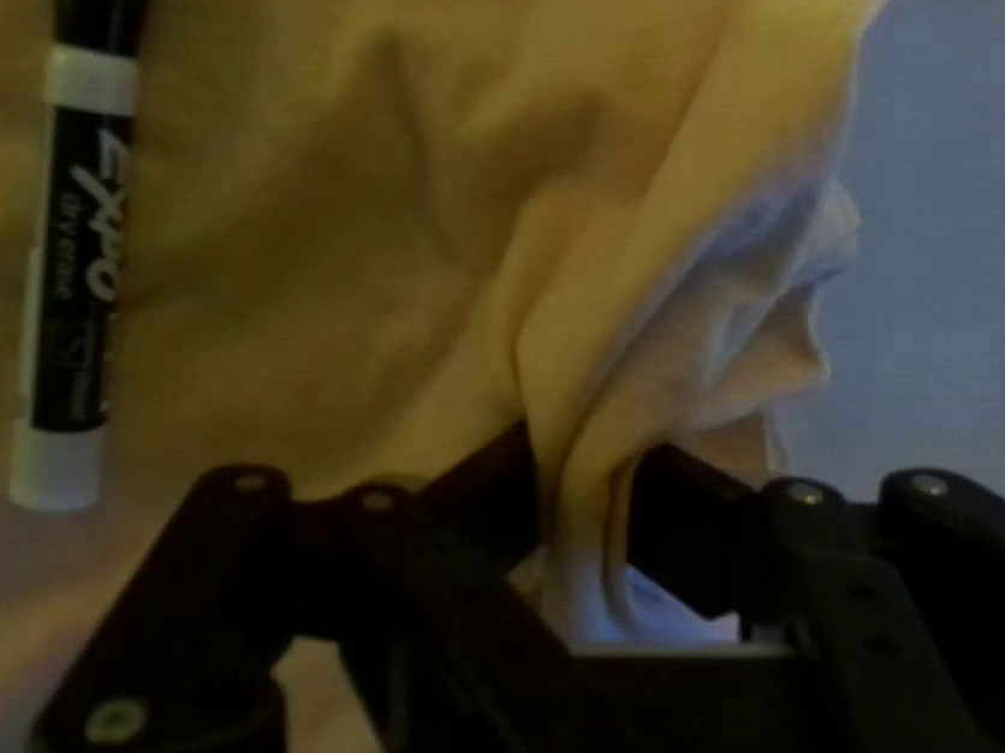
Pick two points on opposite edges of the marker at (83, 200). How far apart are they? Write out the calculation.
Physical size ≈ 1.5 cm
Opposite edges: (41, 197), (125, 204)
Apparent size = √((125 − 41)² + (204 − 197)²) = 84 px
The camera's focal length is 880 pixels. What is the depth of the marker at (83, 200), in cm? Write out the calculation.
Depth = focal length × physical size ÷ apparent size = 880 × 1.5 ÷ 84 = 15.7 cm
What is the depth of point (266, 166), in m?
0.168
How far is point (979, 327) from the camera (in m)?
0.197
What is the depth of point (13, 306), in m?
0.183
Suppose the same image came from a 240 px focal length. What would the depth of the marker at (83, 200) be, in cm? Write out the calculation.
Depth = focal length × physical size ÷ apparent size = 240 × 1.5 ÷ 84 = 4.3 cm
